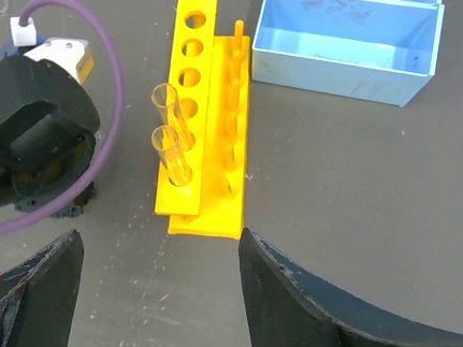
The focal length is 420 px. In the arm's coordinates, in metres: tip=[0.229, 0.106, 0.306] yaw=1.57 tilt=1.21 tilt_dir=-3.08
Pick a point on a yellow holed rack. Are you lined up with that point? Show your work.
Yellow holed rack: at (210, 64)
Going straight down, the gripper lands at: (208, 298)
Gap right in the image ≈ 0.013 m
Gap up in the image ≈ 0.205 m
Image right, in the arm's axes = (cos(yaw), sin(yaw)) = (cos(1.57), sin(1.57)) = (0.001, 1.000)
Image up, in the arm's axes = (-sin(yaw), cos(yaw)) = (-1.000, 0.001)
Move = gap right × image right + gap up × image up = 0.013 × (0.001, 1.000) + 0.205 × (-1.000, 0.001) = (-0.205, 0.013) m
New position = tip + move = (0.229, 0.106) + (-0.205, 0.013) = (0.024, 0.119) m
Length of the move = √((-0.205)² + 0.013²) = 0.205 m
Lined up (within 0.02 m)? 0.205 ≥ 0.02, so no
